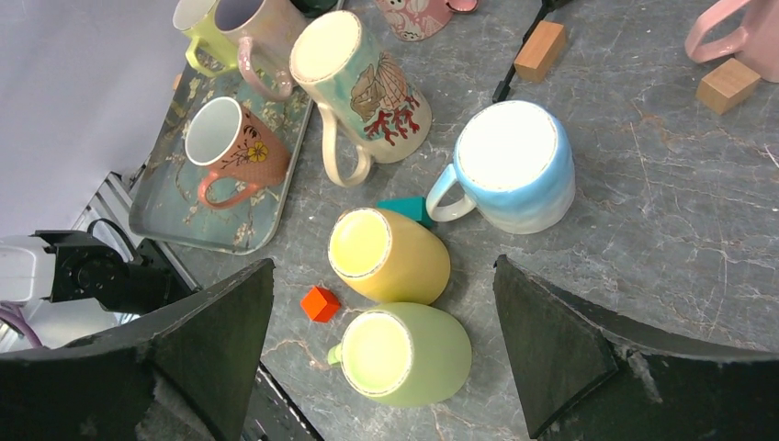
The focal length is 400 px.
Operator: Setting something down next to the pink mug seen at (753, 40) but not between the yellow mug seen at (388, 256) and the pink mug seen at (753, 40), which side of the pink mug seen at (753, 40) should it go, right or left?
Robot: right
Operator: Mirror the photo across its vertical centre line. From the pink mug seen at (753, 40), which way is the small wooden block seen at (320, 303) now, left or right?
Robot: right
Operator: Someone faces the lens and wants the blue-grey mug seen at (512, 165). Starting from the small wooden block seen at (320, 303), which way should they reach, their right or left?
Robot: left
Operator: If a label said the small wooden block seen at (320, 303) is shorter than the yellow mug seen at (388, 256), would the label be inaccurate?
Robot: no
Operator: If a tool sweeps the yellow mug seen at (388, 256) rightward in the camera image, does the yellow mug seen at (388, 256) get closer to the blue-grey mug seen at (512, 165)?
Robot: yes
